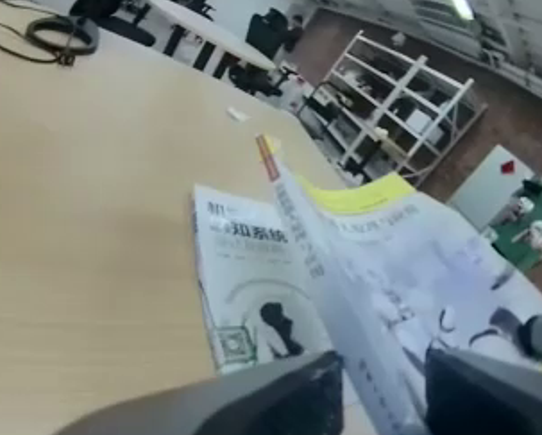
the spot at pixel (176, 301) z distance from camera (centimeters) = 20.5
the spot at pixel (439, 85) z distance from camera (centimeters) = 290.2
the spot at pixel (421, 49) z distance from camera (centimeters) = 361.5
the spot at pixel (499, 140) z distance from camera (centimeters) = 233.8
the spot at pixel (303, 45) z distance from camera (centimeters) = 547.6
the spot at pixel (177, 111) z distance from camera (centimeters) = 45.5
